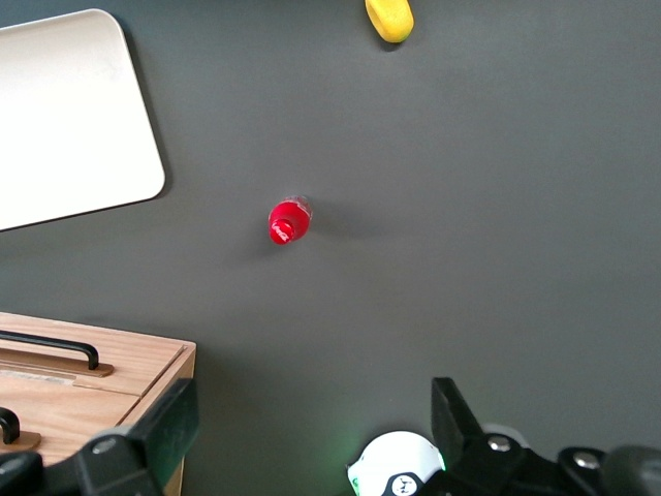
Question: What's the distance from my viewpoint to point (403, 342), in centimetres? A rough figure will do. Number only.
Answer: 67

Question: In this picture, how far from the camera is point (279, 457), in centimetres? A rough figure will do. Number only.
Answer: 71

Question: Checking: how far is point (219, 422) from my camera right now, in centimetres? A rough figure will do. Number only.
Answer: 69

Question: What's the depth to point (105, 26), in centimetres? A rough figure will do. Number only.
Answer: 55

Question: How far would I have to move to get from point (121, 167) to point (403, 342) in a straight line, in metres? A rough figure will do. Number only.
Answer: 0.52

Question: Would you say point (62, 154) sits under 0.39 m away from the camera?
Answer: no

